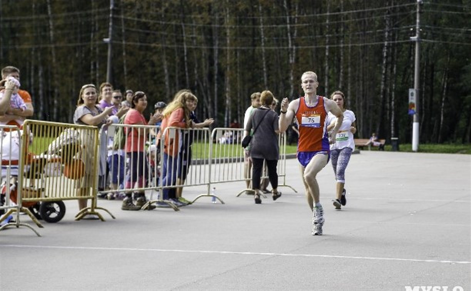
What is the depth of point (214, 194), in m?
17.578
